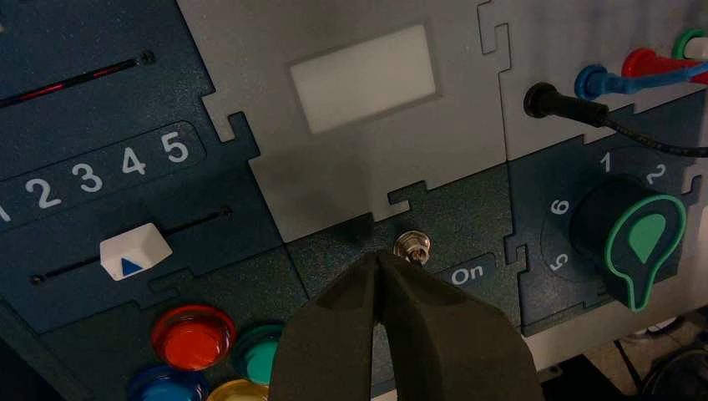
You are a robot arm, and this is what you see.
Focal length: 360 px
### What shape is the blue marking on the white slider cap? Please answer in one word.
Triangle

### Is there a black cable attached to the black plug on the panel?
Yes, a black cable extends from the black plug.

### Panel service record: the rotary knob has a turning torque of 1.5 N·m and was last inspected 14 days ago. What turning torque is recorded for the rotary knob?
1.5 N·m

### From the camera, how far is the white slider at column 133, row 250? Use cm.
roughly 11.6 cm

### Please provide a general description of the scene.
The photograph shows a control panel assembled from interlocking dark and pale grey plates, fitted with a slider, a rotary knob, coloured buttons, a small metal switch and a blank rectangular window. Coloured plugs are visible at the upper right, one of them with a black cable. The dark jaws of a gripper extend into view from the bottom edge.

